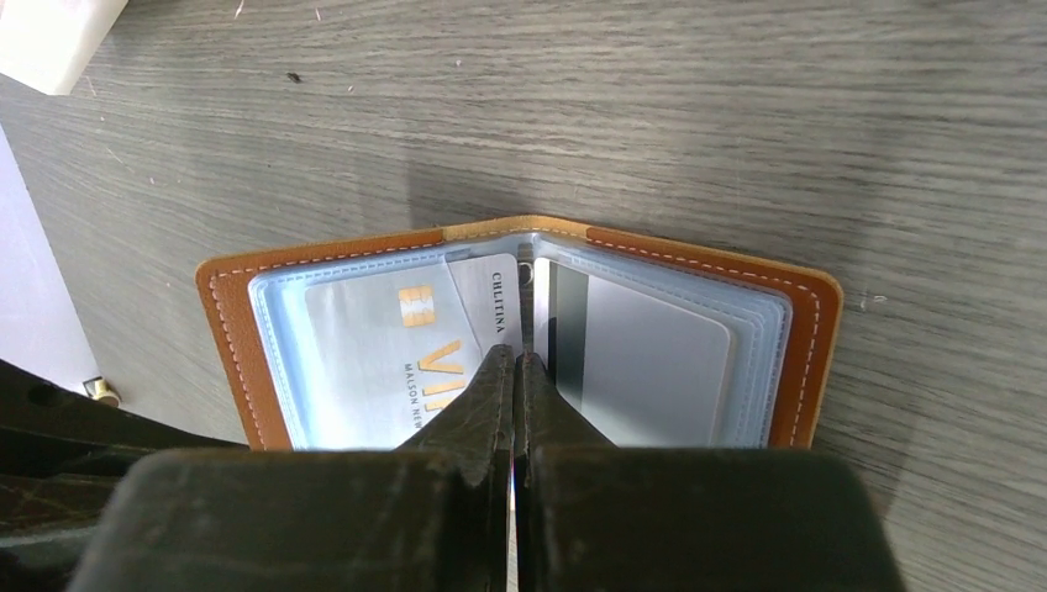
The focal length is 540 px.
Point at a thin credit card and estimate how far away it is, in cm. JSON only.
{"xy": [637, 352], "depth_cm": 12.8}
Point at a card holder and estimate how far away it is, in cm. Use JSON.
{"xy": [227, 274], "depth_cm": 12.3}
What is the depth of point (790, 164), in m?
0.104
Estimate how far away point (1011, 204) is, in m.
0.086
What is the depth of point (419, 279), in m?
0.133
